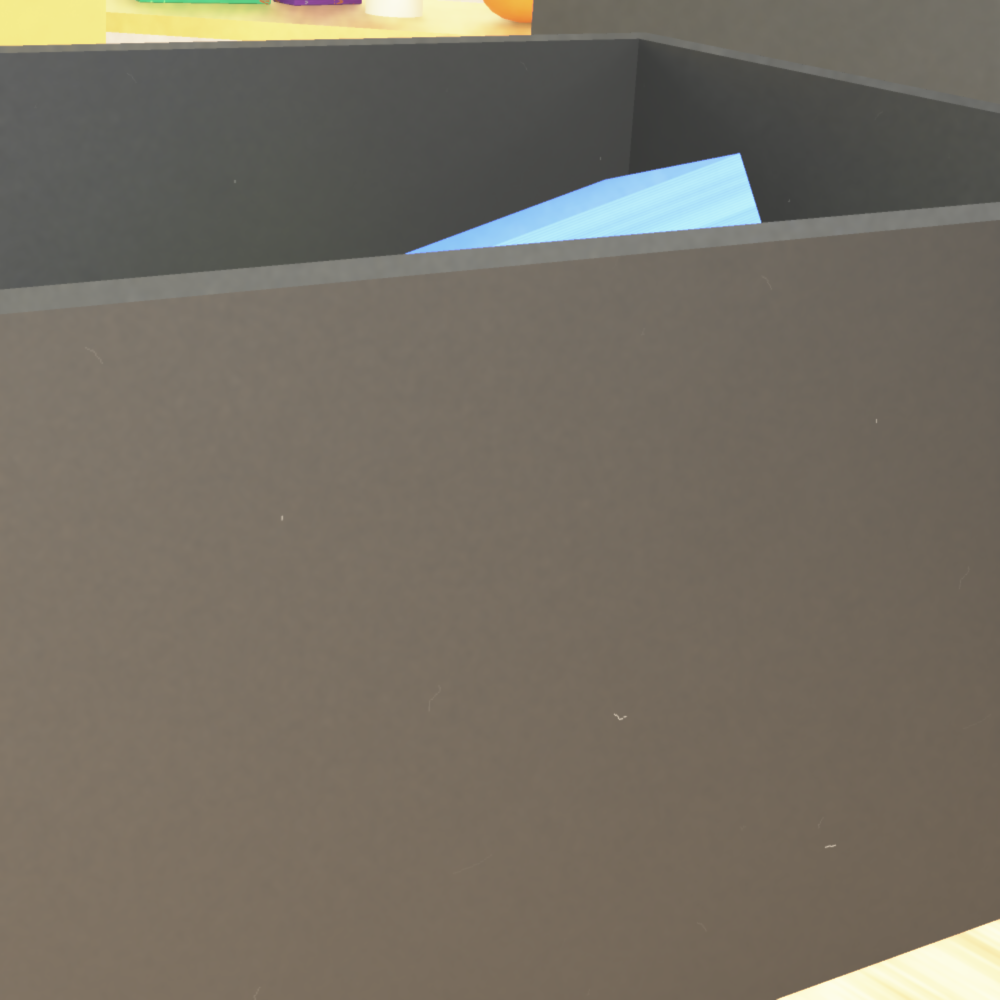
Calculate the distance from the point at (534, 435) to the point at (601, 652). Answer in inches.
About 1.4 inches.

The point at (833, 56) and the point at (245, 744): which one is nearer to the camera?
The point at (245, 744), it seems.

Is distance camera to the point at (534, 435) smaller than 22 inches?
yes

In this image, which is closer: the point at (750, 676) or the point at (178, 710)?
The point at (178, 710), I think.

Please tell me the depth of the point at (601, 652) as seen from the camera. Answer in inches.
Somewhere near 11.4 inches.

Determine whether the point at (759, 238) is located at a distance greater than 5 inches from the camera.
yes

